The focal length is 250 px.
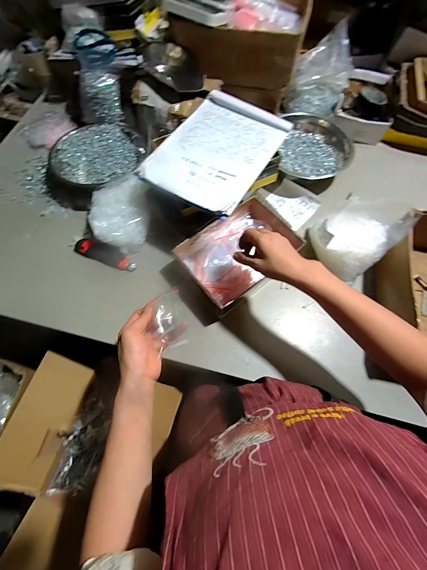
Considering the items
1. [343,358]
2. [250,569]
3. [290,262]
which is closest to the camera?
[250,569]

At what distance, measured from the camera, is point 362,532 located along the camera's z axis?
0.171 meters

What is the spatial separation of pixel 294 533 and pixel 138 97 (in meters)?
0.809

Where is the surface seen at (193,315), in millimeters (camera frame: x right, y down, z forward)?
(-45, 68, 567)

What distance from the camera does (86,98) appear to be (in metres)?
0.718

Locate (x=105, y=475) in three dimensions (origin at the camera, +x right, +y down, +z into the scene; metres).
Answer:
(-0.137, 0.242, 0.322)

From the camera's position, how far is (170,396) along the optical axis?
639 millimetres

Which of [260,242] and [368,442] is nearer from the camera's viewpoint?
[368,442]

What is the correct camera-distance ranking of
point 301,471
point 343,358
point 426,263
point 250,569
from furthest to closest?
point 426,263 > point 343,358 > point 301,471 > point 250,569

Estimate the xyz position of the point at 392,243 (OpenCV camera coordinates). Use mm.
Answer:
(386, -89, 545)

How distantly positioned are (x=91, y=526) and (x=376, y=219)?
75.0cm

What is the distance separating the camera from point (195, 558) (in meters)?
0.188

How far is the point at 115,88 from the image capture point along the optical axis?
70.3cm

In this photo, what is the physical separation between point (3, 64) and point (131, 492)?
50.92 inches

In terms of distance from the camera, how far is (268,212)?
1.973 feet

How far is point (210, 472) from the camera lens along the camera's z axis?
10.14 inches

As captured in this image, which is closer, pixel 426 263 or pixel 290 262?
pixel 290 262

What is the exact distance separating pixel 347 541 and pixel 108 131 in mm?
884

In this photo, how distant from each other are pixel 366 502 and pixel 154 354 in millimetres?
302

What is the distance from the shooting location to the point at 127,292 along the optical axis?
818 mm

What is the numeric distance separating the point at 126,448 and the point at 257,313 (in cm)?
34.6

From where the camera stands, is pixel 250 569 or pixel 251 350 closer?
pixel 250 569

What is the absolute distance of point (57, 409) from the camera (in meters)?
0.609
